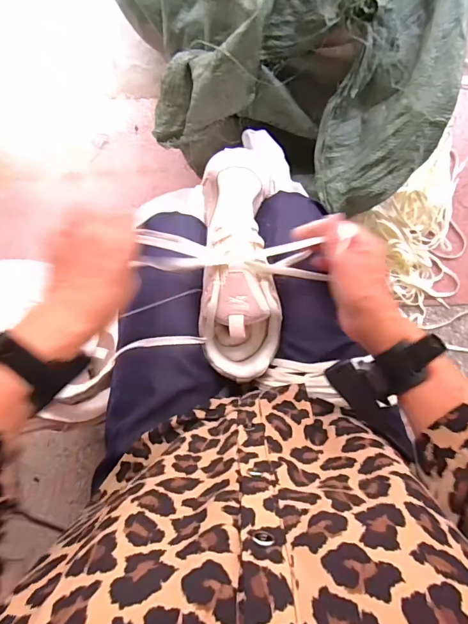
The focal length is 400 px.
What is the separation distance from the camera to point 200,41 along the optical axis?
637mm

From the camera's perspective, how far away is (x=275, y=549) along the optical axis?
0.20 meters

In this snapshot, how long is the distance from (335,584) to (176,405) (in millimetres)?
275

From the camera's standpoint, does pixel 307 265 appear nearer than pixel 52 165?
Yes

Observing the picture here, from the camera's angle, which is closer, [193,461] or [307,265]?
[193,461]

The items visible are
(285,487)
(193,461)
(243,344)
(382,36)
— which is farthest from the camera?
(382,36)

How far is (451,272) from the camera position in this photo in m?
0.86

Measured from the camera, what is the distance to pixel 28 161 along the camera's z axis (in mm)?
940

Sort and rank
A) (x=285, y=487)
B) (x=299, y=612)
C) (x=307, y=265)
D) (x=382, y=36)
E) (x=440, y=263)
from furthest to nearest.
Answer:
(x=440, y=263), (x=382, y=36), (x=307, y=265), (x=285, y=487), (x=299, y=612)

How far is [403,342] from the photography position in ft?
1.07

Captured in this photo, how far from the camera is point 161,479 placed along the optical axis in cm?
29.8

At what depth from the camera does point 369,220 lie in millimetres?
798

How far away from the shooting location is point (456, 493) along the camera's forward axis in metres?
0.28

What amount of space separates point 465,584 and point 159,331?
0.34 meters

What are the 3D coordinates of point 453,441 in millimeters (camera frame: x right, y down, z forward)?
(160, 94, 293)

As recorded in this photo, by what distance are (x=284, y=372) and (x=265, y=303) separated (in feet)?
0.28

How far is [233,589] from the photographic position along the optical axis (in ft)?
0.60

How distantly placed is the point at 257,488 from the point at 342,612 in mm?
100

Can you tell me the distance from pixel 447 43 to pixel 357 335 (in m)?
0.52

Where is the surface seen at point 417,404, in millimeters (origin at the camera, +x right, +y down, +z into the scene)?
(144, 73, 317)

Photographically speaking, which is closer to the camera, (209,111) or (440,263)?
(209,111)

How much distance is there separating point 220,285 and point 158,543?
0.25 meters

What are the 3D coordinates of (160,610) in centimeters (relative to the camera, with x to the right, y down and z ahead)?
(-3.1, 12.8, 17.3)
